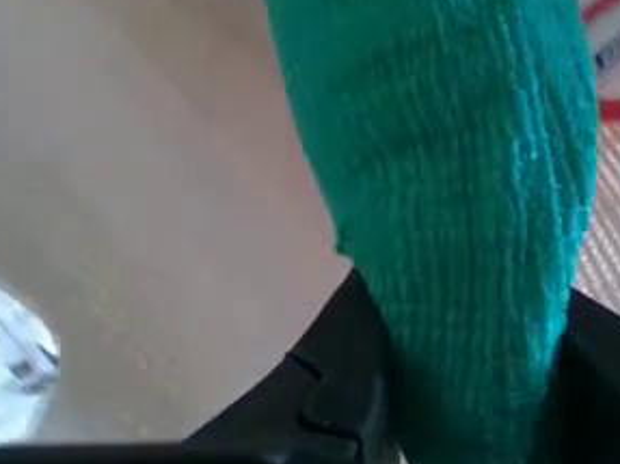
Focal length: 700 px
> What depth does the camera see the surface at (556,102) at?
8.0 centimeters.
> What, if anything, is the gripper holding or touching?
It appears to be holding a piece of green ribbed fabric.
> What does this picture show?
A close-up of ribbed green fabric between dark gripper parts, with a blurry pale beige surface behind it.
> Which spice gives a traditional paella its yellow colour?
Saffron
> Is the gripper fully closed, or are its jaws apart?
Its jaws are apart
